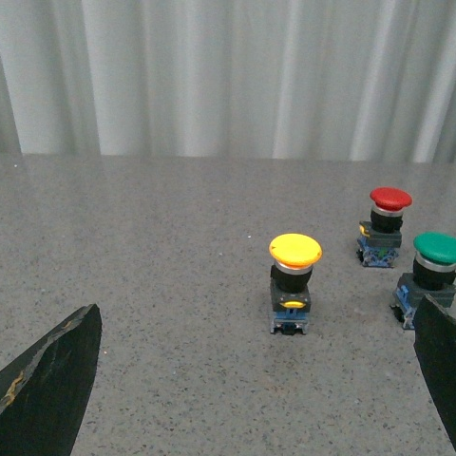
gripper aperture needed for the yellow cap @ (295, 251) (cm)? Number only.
3.8

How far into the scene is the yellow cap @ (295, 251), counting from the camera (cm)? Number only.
28.2

